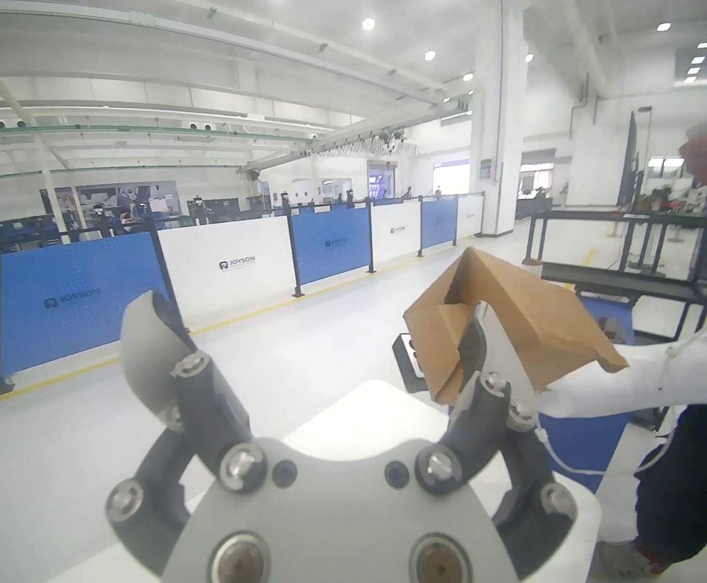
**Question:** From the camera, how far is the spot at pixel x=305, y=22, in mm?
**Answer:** 3645 mm

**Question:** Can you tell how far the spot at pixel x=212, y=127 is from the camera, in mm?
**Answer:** 5278 mm

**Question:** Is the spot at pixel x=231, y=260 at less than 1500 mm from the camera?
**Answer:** No

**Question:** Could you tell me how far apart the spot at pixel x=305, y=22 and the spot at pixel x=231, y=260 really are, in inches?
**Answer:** 146.5 in

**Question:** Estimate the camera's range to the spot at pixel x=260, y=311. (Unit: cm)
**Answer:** 328.2 cm

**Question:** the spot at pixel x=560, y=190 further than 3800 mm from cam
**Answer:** Yes

